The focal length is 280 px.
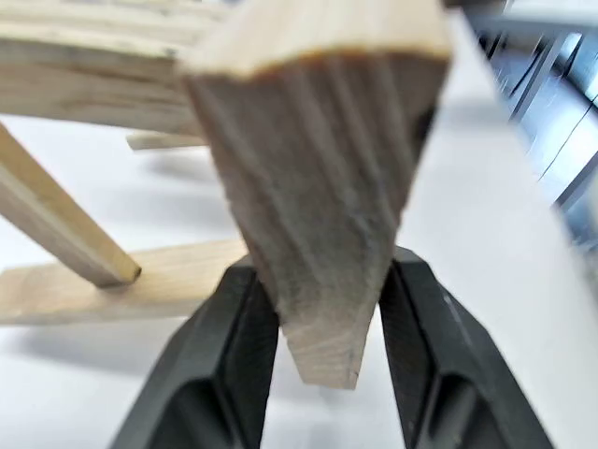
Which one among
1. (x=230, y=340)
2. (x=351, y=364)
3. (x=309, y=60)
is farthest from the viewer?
(x=351, y=364)

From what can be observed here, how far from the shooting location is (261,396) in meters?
0.068

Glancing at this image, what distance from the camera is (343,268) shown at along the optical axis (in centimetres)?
6.2

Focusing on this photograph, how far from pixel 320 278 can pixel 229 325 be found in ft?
0.072

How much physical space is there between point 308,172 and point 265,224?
0.045ft

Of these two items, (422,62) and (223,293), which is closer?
(422,62)

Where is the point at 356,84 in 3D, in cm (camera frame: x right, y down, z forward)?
(0.6, -2.1, 3.8)

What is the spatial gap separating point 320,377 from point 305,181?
0.096 metres

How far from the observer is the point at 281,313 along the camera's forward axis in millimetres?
76

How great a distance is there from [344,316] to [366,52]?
60 mm

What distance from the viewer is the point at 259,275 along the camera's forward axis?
0.066 m

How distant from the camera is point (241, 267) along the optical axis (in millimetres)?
70

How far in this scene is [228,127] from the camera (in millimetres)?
42

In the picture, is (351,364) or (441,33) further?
(351,364)

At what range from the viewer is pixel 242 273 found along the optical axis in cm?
6.8

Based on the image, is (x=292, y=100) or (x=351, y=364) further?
(x=351, y=364)

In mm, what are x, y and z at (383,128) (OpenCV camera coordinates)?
(11, -17, 43)

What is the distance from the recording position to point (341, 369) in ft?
0.356

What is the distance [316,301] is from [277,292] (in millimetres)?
10

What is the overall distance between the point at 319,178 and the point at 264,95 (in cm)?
1.6

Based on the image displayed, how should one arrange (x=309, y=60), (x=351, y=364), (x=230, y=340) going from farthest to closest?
(x=351, y=364), (x=230, y=340), (x=309, y=60)

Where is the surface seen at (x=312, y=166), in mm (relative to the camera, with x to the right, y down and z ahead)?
(1, -12, 47)

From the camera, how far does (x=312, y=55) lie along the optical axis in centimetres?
3.5
